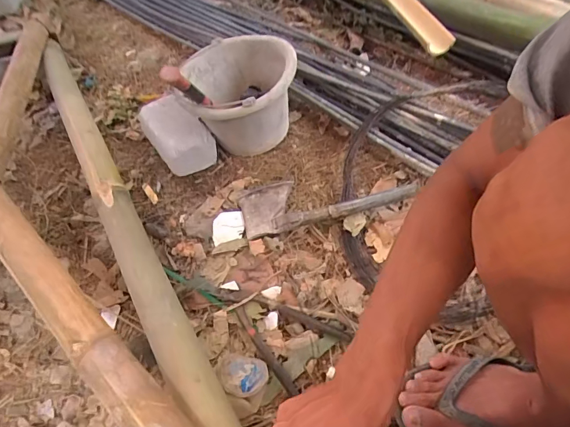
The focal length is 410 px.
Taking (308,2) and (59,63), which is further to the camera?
(308,2)

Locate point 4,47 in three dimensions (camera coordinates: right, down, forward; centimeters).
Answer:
(-71.1, -42.1, 101.8)

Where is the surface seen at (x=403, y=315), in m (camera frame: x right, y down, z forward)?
(0.106, 0.092, 0.369)

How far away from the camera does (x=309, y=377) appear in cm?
59.7

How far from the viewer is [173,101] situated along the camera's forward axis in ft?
3.100

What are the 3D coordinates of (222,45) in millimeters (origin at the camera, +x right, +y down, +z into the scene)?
(-138, -370, 892)

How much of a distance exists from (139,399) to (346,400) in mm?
240

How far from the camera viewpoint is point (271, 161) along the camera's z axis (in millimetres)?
865

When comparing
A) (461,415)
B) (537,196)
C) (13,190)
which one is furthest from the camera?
(13,190)

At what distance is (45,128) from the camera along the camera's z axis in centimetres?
100.0

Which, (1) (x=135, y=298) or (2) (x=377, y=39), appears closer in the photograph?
(1) (x=135, y=298)

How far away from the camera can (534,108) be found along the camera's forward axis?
300 mm

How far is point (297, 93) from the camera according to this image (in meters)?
0.947

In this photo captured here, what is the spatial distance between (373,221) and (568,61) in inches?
19.48

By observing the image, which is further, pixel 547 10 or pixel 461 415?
pixel 547 10

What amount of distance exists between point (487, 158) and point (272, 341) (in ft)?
1.372

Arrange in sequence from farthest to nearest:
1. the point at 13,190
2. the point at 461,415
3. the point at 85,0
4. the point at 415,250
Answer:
the point at 85,0 → the point at 13,190 → the point at 461,415 → the point at 415,250

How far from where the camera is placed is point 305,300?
0.674 metres

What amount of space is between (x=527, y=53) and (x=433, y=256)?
18.3cm

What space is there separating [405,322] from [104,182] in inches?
22.90

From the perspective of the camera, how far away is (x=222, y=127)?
2.666 ft

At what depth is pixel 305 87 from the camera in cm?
93.7

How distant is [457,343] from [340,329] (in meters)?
0.172
